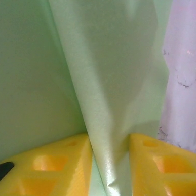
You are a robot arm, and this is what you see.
Input: Next target the paper seen at [98, 62]: what gripper-frame move gets the fingertips there (millimetres)?
Output: 5mm left, then 41mm up, then 3mm forward.
